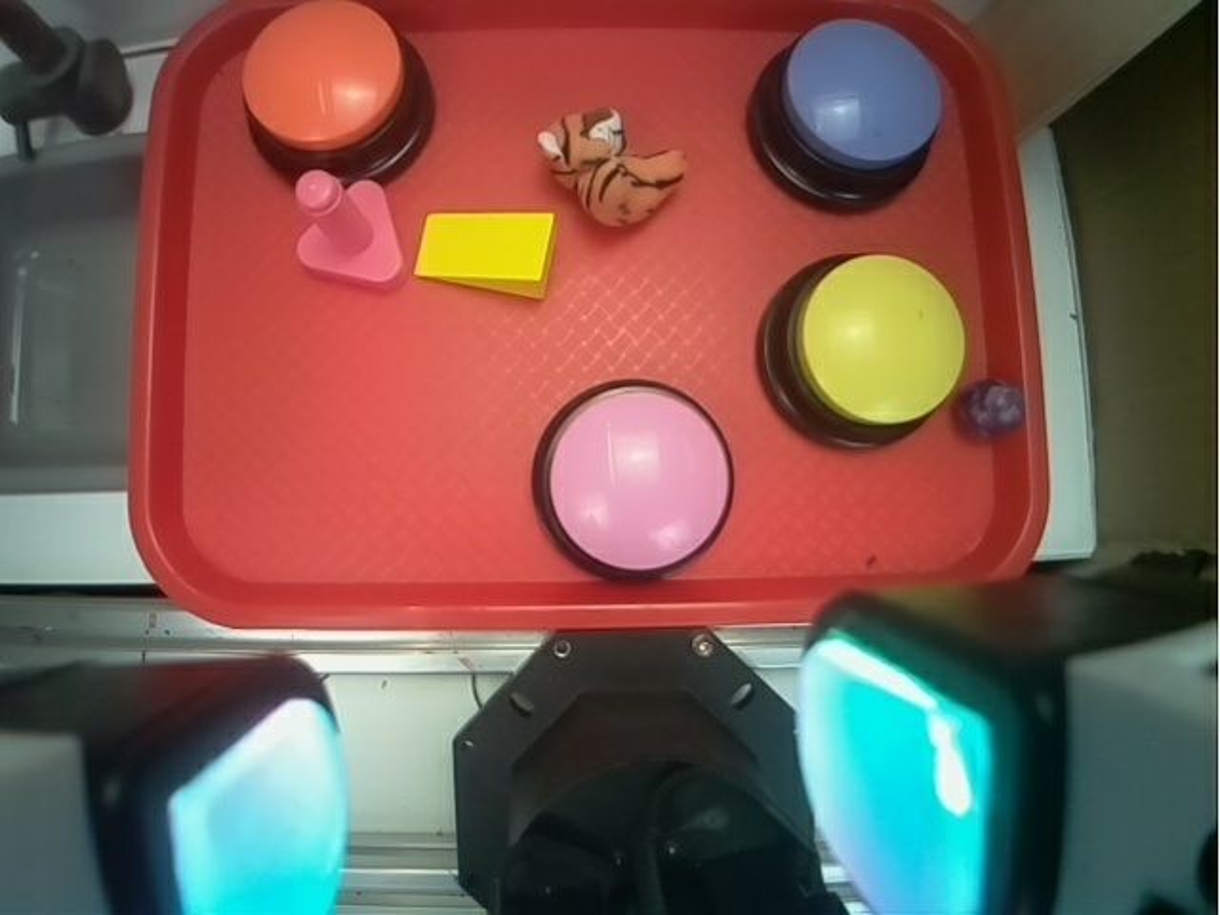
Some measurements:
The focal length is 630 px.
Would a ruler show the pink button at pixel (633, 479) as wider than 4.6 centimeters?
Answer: Yes
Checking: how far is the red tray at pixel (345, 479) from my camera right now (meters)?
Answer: 0.284 meters
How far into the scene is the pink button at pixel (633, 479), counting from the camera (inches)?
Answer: 9.9 inches
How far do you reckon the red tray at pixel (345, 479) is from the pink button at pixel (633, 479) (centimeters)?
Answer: 13.2 centimeters
